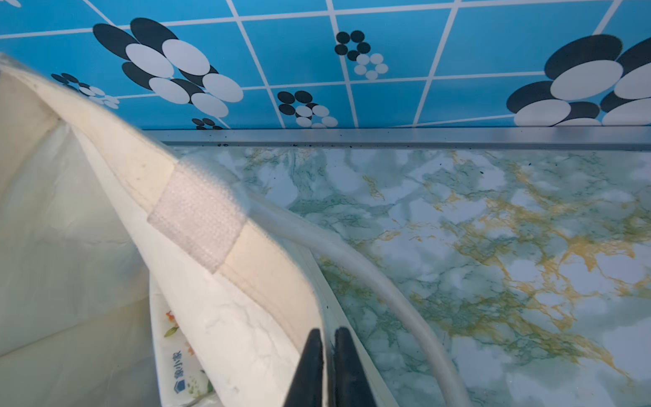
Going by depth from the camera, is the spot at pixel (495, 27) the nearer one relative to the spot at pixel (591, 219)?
yes
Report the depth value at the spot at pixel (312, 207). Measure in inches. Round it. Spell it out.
fifteen inches
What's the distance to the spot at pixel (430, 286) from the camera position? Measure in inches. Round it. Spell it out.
thirteen inches
